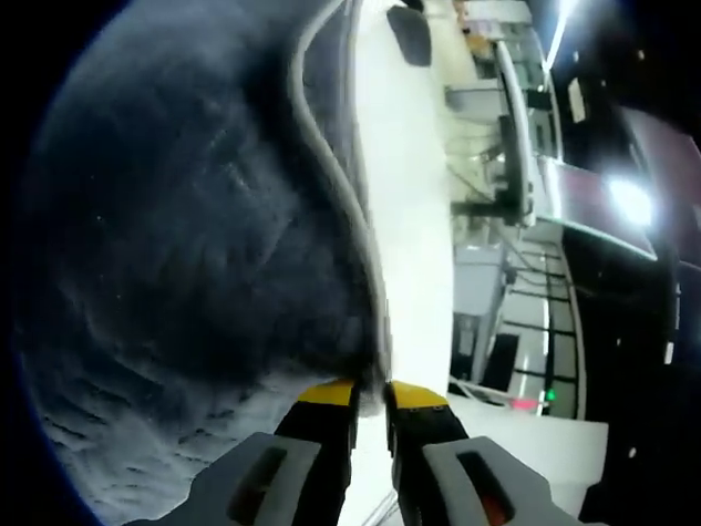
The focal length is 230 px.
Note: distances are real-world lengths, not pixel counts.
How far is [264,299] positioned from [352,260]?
1.86 inches

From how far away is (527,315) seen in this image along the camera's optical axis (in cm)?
318.8

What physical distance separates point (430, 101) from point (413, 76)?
0.05 metres

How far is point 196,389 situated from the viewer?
76 millimetres

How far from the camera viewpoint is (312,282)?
113 millimetres

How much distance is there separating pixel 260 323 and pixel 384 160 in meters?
0.16

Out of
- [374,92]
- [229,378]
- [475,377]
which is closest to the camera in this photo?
[229,378]

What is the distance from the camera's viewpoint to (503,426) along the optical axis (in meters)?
1.50

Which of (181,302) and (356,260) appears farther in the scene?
(356,260)

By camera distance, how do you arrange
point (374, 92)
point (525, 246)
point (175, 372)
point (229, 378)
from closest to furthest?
point (175, 372) → point (229, 378) → point (374, 92) → point (525, 246)

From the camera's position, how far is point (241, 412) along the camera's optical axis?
93mm

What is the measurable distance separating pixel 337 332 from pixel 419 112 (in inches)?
10.03

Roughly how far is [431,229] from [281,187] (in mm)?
221

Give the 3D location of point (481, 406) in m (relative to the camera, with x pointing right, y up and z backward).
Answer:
(1.309, -1.459, -1.779)

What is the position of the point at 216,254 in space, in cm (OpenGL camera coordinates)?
(-5.4, 0.4, -8.4)

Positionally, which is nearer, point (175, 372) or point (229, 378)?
point (175, 372)

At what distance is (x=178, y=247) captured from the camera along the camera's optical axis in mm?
71

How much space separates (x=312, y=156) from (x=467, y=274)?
7.014 ft

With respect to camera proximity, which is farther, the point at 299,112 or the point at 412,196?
the point at 412,196

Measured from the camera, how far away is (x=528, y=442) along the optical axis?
1232 millimetres

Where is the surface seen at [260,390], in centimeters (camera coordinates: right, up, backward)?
(-4.8, -6.6, -10.3)

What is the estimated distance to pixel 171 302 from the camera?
0.07 meters

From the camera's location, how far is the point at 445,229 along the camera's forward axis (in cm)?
32.4
